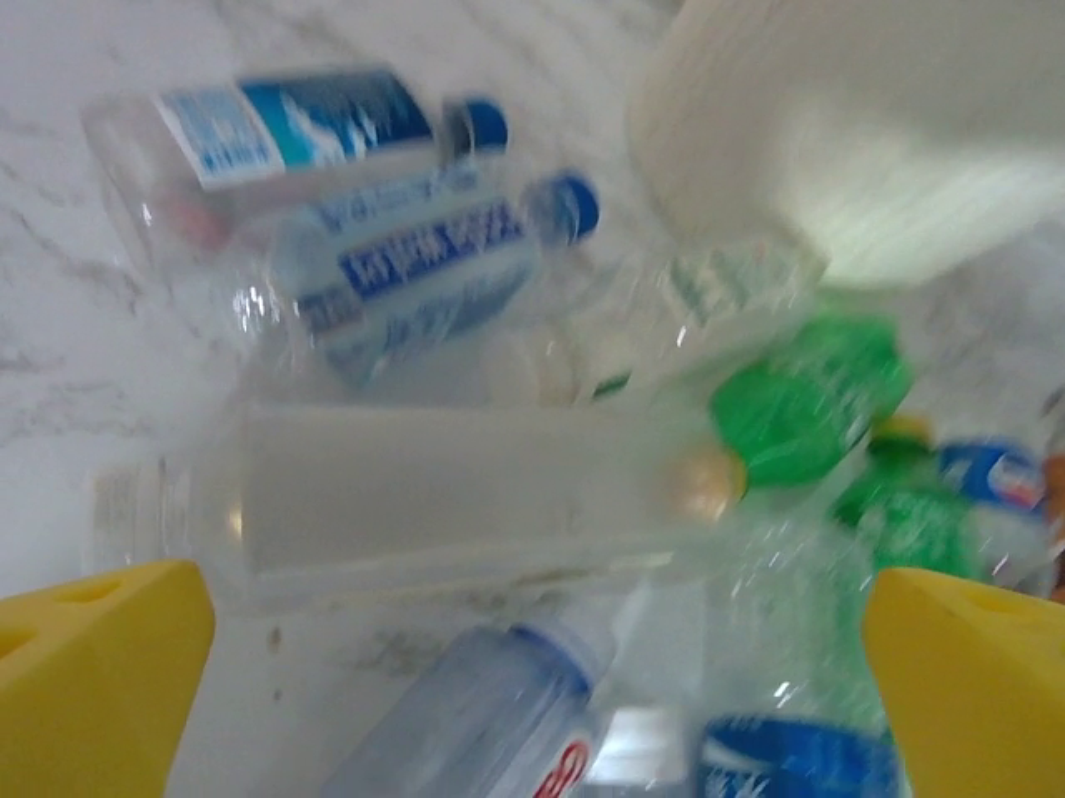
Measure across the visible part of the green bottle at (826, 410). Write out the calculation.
True size ≈ 5.5 cm
Opposite edges: (782, 346), (851, 447)
Apparent size = √((851 - 782)² + (447 - 346)²) = 122 px
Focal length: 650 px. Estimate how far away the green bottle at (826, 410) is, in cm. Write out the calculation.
Depth = focal length × true size / apparent size = 650 × 5.5 / 122 = 29.3 cm
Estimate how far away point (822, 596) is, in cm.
25.2
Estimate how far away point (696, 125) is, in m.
0.344
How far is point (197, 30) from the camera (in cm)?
29.0
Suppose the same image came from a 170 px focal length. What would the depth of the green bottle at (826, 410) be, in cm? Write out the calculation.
Depth = focal length × true size / apparent size = 170 × 5.5 / 122 = 7.7 cm
